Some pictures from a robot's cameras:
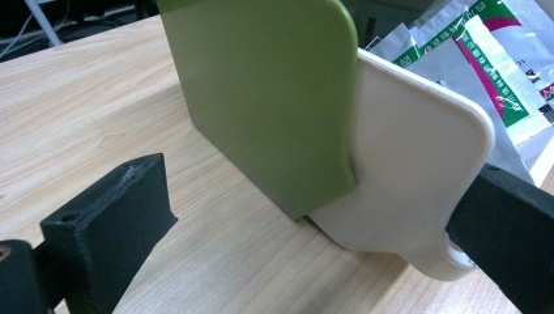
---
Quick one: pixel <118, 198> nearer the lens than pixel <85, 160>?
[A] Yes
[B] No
[A] Yes

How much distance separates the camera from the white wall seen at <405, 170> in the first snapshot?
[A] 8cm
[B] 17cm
[A] 8cm

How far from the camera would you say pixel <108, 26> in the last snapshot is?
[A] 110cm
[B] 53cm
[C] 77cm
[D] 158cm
[D] 158cm

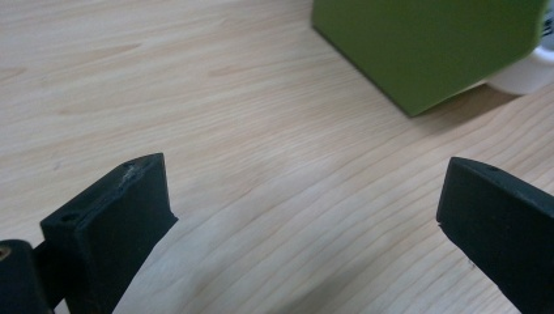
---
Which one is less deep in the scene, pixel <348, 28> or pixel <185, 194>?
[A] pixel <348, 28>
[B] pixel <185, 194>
[B] pixel <185, 194>

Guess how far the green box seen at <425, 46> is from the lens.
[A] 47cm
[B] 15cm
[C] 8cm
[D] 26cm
[B] 15cm

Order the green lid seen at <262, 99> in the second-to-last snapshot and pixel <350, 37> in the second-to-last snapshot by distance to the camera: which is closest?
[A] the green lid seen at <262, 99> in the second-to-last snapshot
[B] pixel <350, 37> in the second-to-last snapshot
[B] pixel <350, 37> in the second-to-last snapshot

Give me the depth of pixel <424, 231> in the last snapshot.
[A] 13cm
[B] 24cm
[A] 13cm

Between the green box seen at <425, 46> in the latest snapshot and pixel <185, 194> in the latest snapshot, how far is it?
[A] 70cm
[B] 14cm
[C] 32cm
[B] 14cm

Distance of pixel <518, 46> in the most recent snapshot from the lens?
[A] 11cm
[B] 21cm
[A] 11cm

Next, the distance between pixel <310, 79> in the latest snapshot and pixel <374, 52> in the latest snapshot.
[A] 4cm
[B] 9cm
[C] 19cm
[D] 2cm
[A] 4cm

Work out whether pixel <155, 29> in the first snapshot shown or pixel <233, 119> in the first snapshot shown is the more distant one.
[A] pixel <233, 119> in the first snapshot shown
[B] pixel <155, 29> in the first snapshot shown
[B] pixel <155, 29> in the first snapshot shown

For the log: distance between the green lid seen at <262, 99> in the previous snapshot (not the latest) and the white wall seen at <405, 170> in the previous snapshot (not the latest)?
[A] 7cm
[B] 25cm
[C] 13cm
[A] 7cm

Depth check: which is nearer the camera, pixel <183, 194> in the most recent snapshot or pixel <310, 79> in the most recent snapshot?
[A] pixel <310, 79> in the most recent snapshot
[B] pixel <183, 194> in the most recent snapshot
[B] pixel <183, 194> in the most recent snapshot

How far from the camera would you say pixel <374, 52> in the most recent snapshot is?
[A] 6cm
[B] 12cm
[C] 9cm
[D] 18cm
[D] 18cm

